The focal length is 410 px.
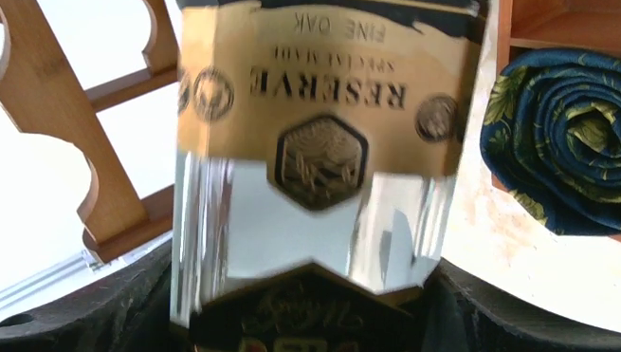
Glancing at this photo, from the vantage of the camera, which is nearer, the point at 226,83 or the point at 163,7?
the point at 226,83

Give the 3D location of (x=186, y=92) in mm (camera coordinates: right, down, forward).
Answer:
(-27, -18, 90)

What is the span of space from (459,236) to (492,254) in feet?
0.11

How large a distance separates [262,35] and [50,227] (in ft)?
3.00

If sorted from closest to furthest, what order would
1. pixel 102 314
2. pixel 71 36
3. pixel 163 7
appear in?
pixel 102 314 < pixel 163 7 < pixel 71 36

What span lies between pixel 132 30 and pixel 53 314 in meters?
0.61

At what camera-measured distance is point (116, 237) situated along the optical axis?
0.27m

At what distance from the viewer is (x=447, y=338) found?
0.285ft

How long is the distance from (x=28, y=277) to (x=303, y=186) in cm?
105.0

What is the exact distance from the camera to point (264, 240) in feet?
0.30

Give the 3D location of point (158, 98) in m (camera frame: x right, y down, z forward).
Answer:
(-0.262, -0.134, 0.708)

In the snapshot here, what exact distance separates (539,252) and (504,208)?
40mm

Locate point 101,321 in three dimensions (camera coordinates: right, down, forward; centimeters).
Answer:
(-3.7, 2.6, 7.1)

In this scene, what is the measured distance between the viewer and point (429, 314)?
9.6 cm

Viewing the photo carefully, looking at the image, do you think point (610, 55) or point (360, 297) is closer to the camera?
point (360, 297)

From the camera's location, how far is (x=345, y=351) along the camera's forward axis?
0.312 feet

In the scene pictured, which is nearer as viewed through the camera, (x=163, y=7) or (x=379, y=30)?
(x=379, y=30)

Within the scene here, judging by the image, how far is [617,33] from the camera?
0.17 metres

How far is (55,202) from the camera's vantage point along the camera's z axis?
2.564ft

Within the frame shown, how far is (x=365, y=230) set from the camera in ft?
0.30

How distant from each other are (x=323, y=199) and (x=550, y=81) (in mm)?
154

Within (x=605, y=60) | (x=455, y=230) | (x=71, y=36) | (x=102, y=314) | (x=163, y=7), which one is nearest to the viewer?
(x=102, y=314)

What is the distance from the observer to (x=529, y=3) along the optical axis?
194 millimetres
